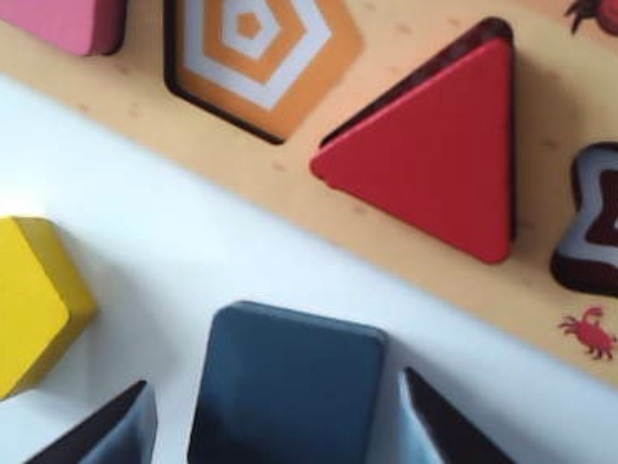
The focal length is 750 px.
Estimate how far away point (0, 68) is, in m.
0.14
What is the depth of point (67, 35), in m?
0.13
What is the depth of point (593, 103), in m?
0.12
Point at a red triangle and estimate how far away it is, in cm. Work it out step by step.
Pixel: (426, 153)
Endpoints: (403, 219), (500, 20)
Size in pixels = √((500 - 403)² + (219 - 20)²) = 221 px
Physical size ≈ 3.5 cm
Depth = focal length × physical size / size in pixels = 750 × 3.5 / 221 = 11.9 cm
